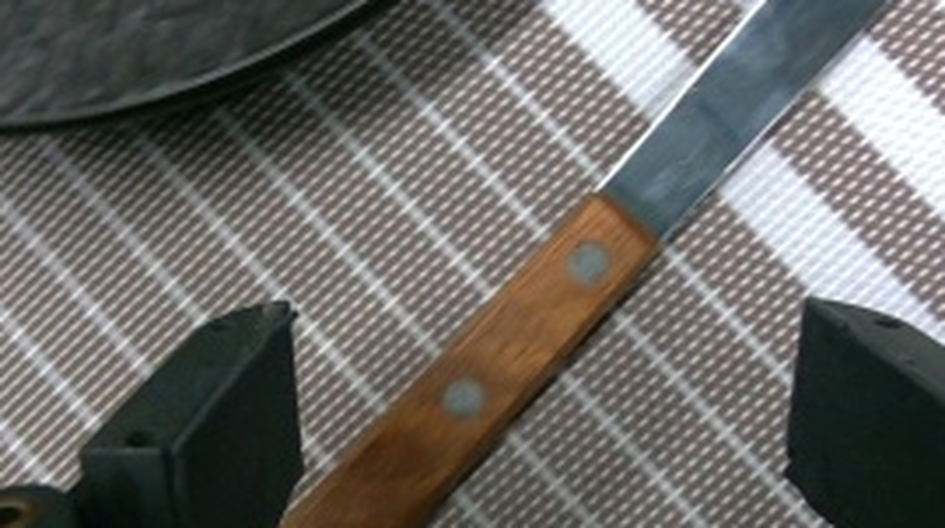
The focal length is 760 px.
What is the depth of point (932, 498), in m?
0.07
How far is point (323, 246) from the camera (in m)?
0.13
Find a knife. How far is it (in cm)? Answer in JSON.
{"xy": [369, 505], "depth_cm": 12.8}
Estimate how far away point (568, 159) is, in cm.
12.8
